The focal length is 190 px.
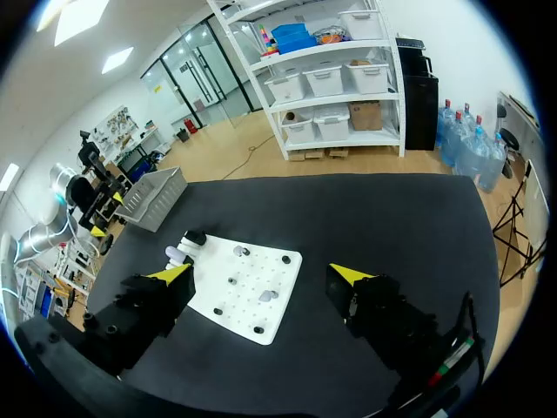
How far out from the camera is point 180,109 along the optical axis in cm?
396.4

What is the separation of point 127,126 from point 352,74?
15.626 feet

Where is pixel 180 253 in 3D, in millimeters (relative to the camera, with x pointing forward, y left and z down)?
(323, 169, 99)

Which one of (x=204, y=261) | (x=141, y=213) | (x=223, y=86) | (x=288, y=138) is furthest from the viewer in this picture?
(x=223, y=86)

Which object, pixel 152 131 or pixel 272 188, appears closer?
pixel 272 188

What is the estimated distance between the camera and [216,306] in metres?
0.274

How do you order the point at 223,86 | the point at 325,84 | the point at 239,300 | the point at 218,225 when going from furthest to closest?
the point at 223,86 > the point at 325,84 > the point at 218,225 > the point at 239,300

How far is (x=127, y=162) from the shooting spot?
10.531 ft

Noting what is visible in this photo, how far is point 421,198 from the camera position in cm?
25.7

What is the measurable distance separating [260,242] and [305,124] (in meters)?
1.403

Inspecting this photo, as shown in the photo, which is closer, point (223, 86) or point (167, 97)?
point (223, 86)

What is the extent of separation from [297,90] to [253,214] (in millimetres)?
1298

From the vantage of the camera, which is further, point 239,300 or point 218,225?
point 218,225

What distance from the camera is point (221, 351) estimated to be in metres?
0.217

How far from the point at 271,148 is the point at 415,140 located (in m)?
1.623

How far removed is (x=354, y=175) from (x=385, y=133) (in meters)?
1.412

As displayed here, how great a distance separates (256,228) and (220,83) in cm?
382.1

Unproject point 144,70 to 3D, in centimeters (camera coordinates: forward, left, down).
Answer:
(309.7, 324.0, -350.5)

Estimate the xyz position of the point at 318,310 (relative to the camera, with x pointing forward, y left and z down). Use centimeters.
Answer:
(22.0, -7.3, 15.1)

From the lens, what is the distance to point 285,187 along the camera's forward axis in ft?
1.380

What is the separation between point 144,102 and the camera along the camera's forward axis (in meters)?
3.558

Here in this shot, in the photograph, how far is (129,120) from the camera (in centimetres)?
329.2

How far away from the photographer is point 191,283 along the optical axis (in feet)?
0.315
